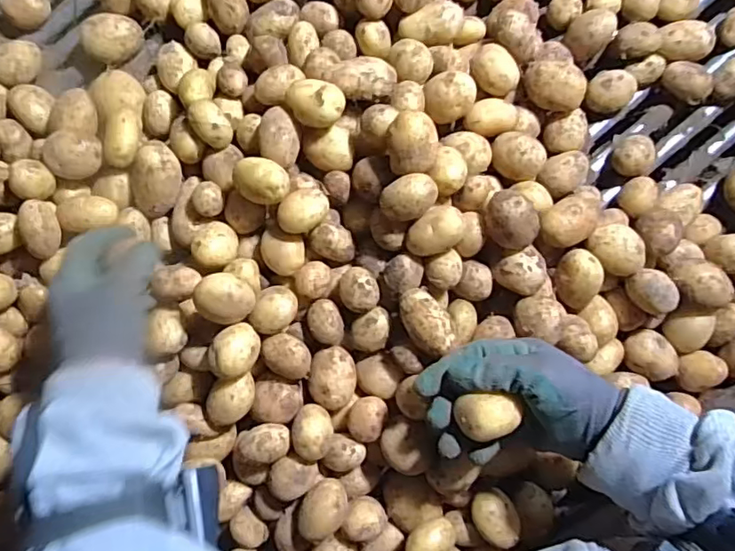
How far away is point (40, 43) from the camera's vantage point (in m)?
0.587

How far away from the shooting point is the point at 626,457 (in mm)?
391

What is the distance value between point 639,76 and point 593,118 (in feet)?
0.201

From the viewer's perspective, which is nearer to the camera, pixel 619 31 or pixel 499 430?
pixel 499 430

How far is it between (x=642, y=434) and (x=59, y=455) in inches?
15.28

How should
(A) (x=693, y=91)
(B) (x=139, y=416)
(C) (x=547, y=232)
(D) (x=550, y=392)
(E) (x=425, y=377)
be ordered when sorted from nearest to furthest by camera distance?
(B) (x=139, y=416) → (D) (x=550, y=392) → (E) (x=425, y=377) → (C) (x=547, y=232) → (A) (x=693, y=91)

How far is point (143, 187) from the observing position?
0.516m

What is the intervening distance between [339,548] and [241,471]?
0.115 m

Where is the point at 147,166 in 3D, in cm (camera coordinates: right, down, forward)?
(-20.8, -10.3, 50.9)

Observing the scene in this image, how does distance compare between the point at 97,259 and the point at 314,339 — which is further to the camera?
the point at 314,339

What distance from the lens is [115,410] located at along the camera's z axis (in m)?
0.356

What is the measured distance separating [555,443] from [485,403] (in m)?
0.061

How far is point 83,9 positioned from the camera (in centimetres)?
58.2

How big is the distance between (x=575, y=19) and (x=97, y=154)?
48.5 cm

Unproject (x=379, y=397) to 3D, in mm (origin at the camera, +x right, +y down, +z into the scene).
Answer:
(10, 114, 511)

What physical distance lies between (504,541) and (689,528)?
0.539 ft

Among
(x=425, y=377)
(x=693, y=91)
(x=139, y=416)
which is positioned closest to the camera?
(x=139, y=416)

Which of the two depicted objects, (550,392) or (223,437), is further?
(223,437)

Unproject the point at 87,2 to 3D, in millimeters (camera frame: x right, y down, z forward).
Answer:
(-304, -296, 580)

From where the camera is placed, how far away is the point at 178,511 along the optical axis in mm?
393

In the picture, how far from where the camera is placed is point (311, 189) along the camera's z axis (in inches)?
19.65

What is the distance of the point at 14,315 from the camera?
53.2 cm

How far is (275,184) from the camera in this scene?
0.475 metres
